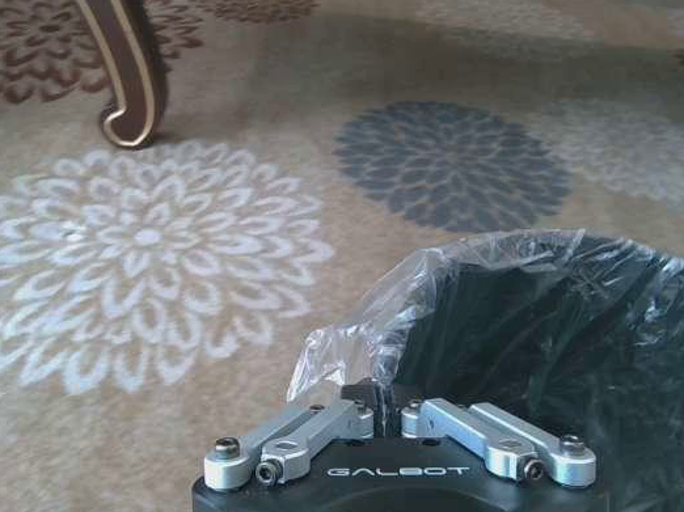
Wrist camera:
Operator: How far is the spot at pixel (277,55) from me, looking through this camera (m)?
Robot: 1.049 meters
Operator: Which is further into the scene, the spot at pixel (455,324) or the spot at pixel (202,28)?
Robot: the spot at pixel (202,28)
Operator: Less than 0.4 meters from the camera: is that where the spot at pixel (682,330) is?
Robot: yep
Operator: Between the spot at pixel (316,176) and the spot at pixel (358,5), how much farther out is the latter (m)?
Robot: 0.525 meters
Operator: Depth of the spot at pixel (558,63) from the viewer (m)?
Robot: 1.146 meters
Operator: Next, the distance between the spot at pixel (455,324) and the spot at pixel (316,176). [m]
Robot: 0.571 meters
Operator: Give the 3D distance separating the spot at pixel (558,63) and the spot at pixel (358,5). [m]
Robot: 0.501 meters
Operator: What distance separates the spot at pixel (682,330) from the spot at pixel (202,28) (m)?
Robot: 1.107 meters
